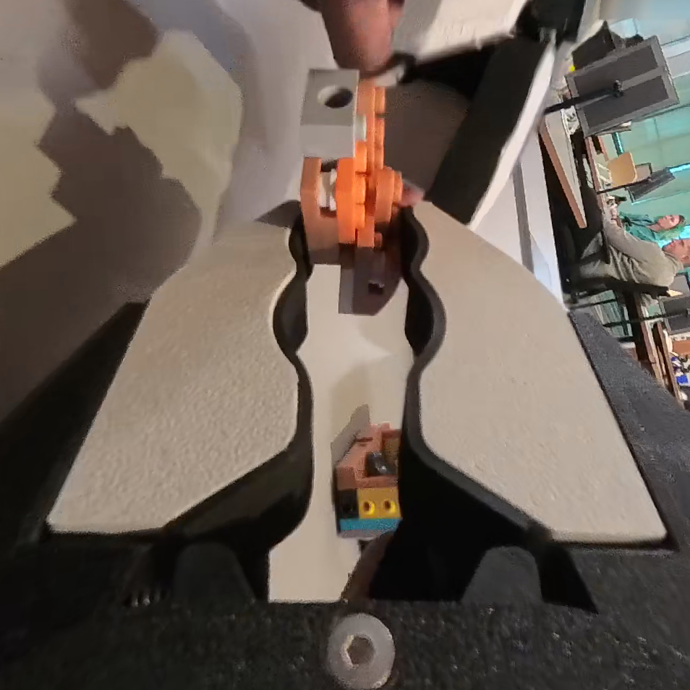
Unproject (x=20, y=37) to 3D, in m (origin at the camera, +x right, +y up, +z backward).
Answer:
(-0.079, 0.076, -0.133)

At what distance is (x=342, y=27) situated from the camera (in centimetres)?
17.5

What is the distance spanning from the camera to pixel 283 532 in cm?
8.2

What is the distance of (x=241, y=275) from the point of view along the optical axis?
10.1cm

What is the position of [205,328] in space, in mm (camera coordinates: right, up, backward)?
(-21, 4, -91)

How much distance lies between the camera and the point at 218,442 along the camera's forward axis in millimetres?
76

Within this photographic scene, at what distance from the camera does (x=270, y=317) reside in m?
0.093

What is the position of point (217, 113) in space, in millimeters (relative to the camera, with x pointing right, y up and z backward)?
(-45, 82, -194)

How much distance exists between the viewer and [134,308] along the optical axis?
0.311 ft

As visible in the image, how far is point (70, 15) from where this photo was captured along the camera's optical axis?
0.477 feet

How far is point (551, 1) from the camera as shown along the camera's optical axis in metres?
0.163

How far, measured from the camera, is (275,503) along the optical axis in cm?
7.7
